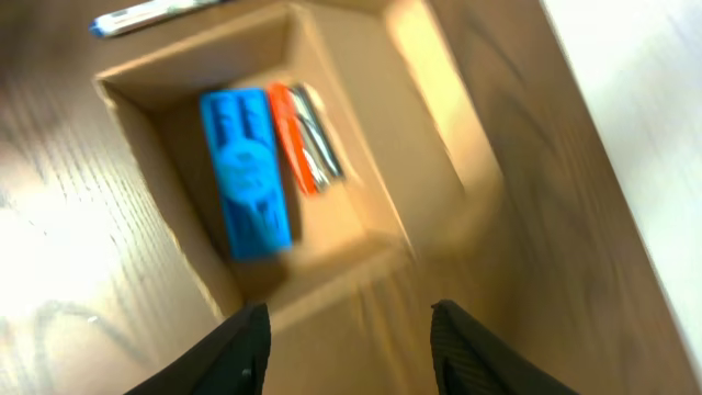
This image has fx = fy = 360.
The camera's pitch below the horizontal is 77 deg.
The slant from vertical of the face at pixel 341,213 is 87 deg.
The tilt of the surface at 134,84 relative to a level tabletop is 90 deg.
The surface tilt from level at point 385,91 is 40 deg.
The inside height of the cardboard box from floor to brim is 9.5 centimetres.
